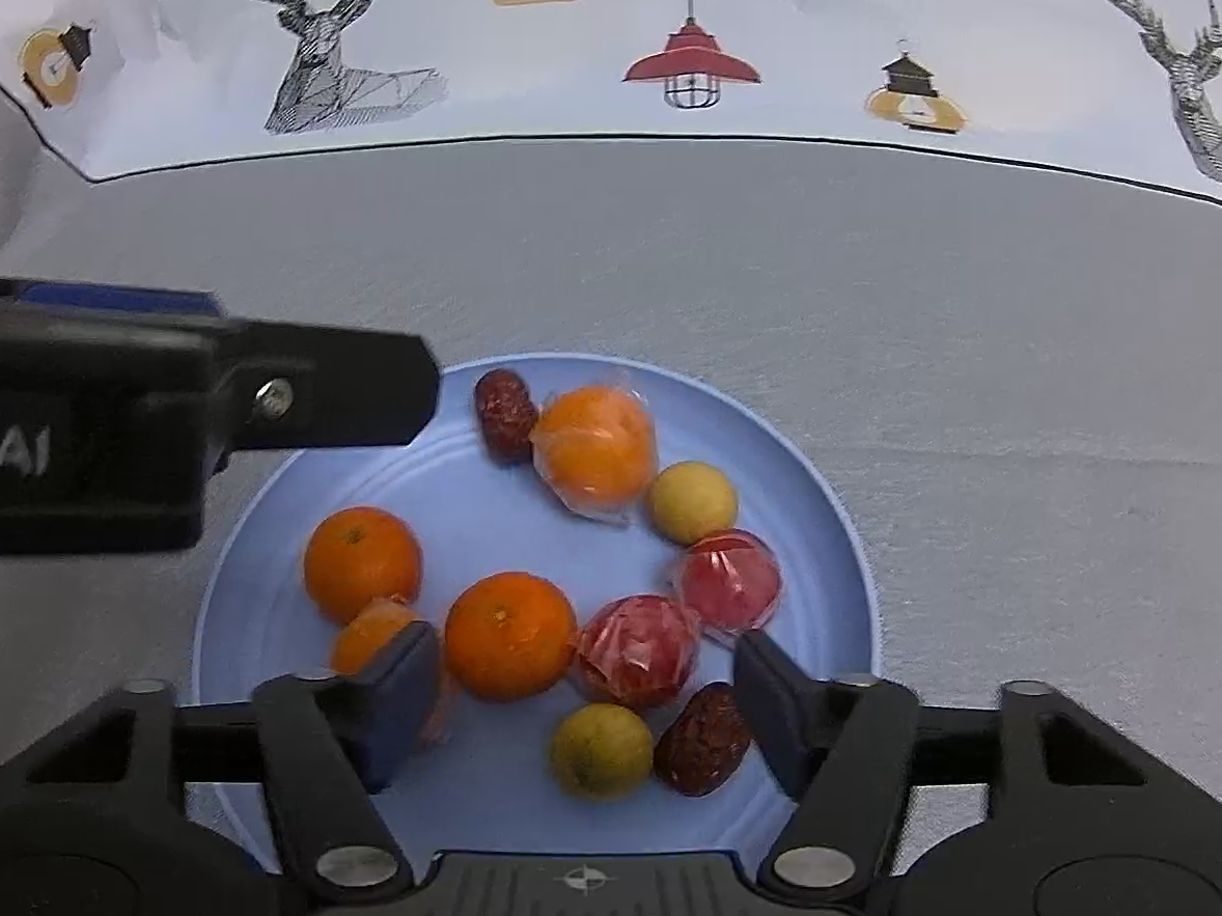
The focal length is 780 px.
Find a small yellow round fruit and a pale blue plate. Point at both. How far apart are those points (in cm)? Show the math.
Small yellow round fruit: pixel (695, 501), depth: about 23.6 cm
Pale blue plate: pixel (481, 792), depth: about 20.4 cm
Offset across the image: about 10.2 cm
Depth offset = 23.6 - 20.4 = 3.2 cm
Distance = sqrt(offset across the image^2 + depth offset^2) = sqrt(10.2^2 + 3.2^2) = 10.7 cm
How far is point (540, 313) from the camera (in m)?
0.324
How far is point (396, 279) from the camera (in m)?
0.346
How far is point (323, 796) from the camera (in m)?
0.067
